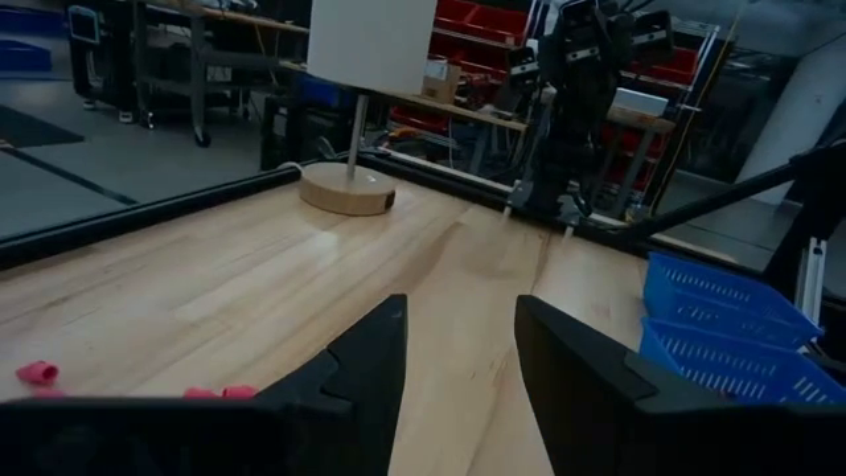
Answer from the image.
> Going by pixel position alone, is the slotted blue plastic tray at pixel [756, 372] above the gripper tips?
No
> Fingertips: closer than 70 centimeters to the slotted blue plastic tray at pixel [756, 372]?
Yes
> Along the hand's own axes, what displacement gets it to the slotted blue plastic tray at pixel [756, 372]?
Right 29.0 centimeters, then down 18.7 centimeters, then forward 22.6 centimeters
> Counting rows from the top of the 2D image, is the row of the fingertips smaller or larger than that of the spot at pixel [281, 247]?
Larger
